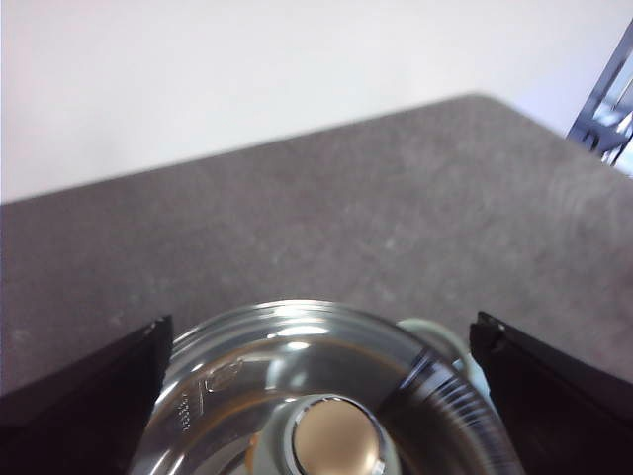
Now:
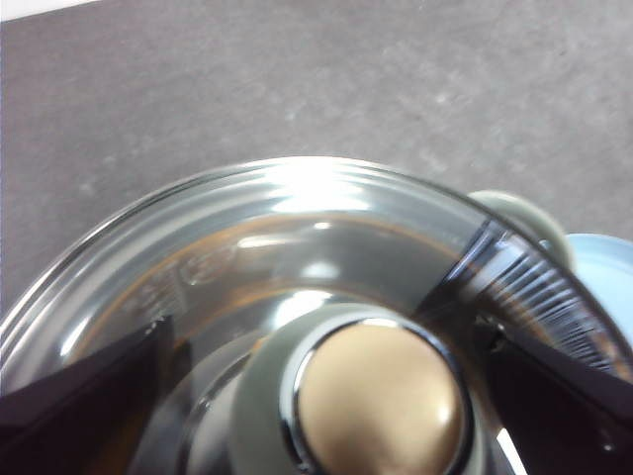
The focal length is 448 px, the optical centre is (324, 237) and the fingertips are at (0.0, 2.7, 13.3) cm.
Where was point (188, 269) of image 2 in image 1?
[209, 380]
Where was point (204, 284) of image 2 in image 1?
[217, 391]
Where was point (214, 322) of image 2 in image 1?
[219, 423]
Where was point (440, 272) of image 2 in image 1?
[393, 383]
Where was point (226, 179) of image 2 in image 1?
[239, 317]
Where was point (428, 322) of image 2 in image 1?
[386, 421]
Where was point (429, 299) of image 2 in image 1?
[386, 403]
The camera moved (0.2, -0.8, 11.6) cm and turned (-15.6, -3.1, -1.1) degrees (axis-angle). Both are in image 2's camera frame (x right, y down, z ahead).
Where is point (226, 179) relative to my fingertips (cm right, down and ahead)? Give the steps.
Same point in image 1: (239, 317)
Lens distortion: small
With the camera's turn undone = (239, 317) rotated by (15.6, 3.1, 1.1) degrees = (264, 192)
Disparity in x = 264 − 226 = 38 px
Pixels from centre = 264 − 324 = -60 px
Depth = (focal length × move right − pixels from centre × move ahead) / disparity = (448 × 0.2 − (-60) × 11.6) / 38 = (89.6 − (-696)) / 38 = 785.6 / 38 = 20.7 cm
Right of the camera = (x − centre x) × depth / focal length = (226 − 324) × 20.7 / 448 = -4.5 cm
Down from the camera = (y − centre y) × depth / focal length = (179 − 237) × 20.7 / 448 = -2.7 cm
Offset = (right, down, depth) − fingertips = (-4.5, -2.7, 20.7) − (0.0, 2.7, 13.3) = (-4.5, -5.4, 7.4) cm
Between the fingers? no
